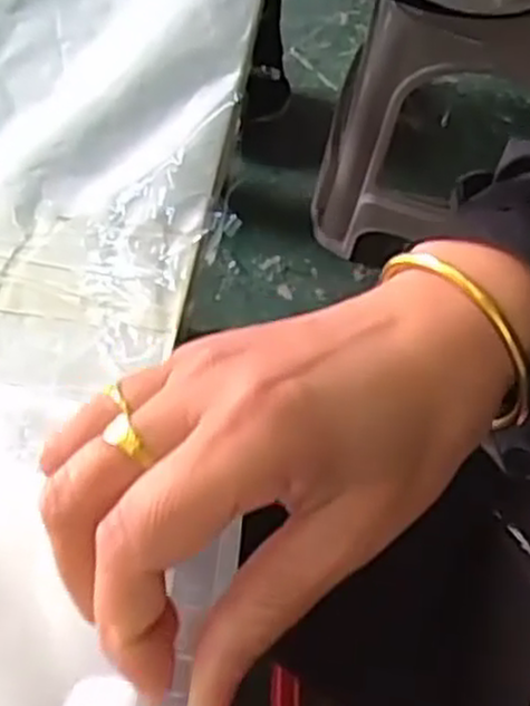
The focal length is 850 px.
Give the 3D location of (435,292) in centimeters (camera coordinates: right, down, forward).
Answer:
(5.3, -1.9, 25.9)

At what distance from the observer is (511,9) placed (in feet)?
2.490

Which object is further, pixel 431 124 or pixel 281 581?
pixel 431 124

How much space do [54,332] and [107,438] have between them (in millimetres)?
122

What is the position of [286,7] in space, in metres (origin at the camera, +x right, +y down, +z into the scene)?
(0.036, -0.603, 1.427)

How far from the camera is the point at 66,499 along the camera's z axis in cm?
22.6

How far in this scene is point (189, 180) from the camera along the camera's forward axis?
376 mm

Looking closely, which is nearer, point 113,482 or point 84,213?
point 113,482

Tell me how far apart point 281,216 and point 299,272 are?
115mm

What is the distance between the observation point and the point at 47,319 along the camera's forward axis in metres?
0.346

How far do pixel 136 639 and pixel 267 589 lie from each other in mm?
36

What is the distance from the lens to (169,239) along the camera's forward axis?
0.366 metres

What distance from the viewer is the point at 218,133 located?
38.8 cm

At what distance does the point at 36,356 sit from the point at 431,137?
42.93 inches

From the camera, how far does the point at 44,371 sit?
0.337 meters

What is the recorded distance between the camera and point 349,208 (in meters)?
1.120

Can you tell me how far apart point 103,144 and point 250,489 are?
225 millimetres

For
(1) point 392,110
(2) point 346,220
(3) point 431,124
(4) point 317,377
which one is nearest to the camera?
(4) point 317,377

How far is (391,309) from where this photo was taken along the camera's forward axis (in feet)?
0.842

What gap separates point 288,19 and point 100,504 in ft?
4.383

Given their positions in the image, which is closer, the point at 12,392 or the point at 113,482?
the point at 113,482

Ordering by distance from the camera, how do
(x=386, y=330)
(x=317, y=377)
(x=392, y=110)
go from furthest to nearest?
(x=392, y=110) > (x=386, y=330) > (x=317, y=377)

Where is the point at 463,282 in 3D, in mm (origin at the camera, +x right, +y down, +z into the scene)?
(62, -22, 261)
